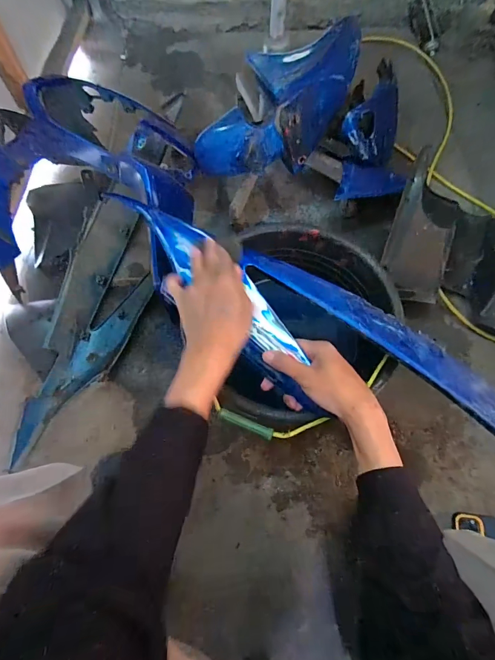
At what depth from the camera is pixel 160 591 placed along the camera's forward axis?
310 mm

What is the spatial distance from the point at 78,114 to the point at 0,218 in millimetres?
293

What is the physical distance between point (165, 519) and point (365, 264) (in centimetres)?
45.9

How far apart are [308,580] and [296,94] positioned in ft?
2.912

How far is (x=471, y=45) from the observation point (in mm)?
1265

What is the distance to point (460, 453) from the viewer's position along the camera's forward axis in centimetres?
68.6

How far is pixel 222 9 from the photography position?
1.284m

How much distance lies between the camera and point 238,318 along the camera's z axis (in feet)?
1.346

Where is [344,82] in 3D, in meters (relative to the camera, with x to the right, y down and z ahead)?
(0.207, -0.527, 0.741)

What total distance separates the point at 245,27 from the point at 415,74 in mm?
673

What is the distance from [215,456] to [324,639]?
1.111ft

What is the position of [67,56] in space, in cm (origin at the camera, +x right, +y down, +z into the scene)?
(-60.5, -91.7, 116.9)

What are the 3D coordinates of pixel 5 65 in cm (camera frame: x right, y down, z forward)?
(-61.3, -66.8, 88.1)

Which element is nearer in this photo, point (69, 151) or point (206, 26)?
point (69, 151)

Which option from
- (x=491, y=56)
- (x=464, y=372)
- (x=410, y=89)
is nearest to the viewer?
(x=464, y=372)

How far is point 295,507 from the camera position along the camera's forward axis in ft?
2.169

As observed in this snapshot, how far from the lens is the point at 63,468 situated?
1.594 ft

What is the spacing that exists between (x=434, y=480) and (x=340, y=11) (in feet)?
5.085

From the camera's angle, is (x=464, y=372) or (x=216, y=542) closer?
(x=464, y=372)

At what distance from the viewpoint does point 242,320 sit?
41.6 centimetres

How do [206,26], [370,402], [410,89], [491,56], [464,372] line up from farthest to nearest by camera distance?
[206,26]
[491,56]
[410,89]
[464,372]
[370,402]

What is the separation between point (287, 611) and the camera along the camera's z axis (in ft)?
1.942

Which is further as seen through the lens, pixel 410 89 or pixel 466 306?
pixel 410 89
